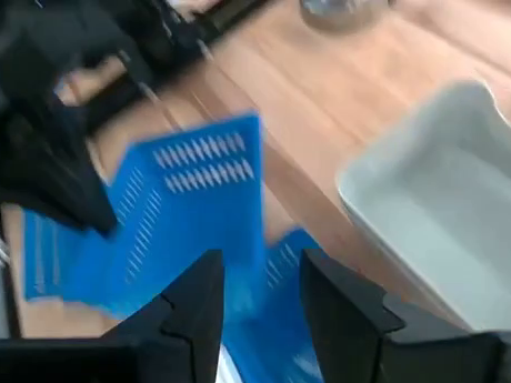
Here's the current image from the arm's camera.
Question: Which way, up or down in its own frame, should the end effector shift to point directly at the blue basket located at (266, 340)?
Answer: It's down.

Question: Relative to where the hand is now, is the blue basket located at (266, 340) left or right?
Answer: The answer is right.

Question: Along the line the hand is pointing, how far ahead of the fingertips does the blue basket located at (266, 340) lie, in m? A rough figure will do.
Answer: Estimated 0.18 m.

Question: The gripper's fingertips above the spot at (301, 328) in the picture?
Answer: Yes.

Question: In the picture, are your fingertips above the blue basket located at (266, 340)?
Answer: Yes.

